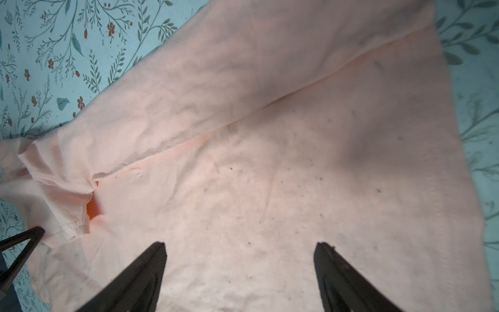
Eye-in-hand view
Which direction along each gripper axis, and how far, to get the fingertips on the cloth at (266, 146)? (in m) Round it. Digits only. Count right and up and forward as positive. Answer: (0.02, 0.02, 0.08)
